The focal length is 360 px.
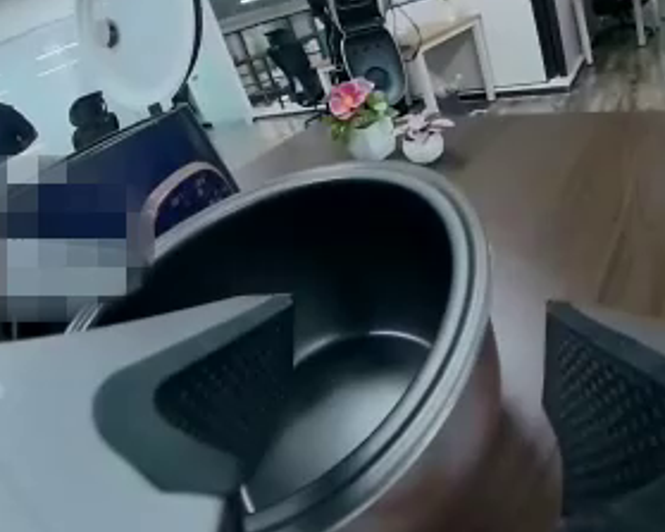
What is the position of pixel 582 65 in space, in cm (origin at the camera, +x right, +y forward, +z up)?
(212.9, 224.5, 158.4)

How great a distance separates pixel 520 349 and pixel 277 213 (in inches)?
7.77

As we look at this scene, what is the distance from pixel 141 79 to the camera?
45.2 centimetres

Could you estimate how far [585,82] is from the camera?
6.600 feet

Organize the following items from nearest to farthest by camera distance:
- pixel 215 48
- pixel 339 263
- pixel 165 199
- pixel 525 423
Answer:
pixel 525 423 → pixel 339 263 → pixel 165 199 → pixel 215 48

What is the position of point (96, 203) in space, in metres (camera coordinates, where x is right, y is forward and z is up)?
(-0.198, 0.290, 0.038)

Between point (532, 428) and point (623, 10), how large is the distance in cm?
428.1

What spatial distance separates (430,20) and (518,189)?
2596 mm

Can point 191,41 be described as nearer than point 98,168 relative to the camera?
No

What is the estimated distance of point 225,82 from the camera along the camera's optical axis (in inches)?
198.82

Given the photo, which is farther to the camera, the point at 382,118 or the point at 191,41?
the point at 382,118

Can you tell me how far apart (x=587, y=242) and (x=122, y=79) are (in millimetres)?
622

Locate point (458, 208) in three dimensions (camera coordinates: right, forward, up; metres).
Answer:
(0.058, 0.161, 0.024)

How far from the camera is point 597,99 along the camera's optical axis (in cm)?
177.8

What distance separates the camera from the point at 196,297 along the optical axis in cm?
27.2

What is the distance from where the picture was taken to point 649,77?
164.4 centimetres

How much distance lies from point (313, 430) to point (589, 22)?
4006 mm

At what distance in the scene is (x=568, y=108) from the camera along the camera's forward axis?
1.853 m

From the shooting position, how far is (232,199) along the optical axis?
272mm

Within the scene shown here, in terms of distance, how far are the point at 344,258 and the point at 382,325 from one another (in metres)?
0.065

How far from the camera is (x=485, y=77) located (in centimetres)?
234.3

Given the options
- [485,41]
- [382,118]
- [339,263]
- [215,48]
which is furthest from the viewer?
[215,48]

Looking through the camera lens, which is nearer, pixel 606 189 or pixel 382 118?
pixel 606 189
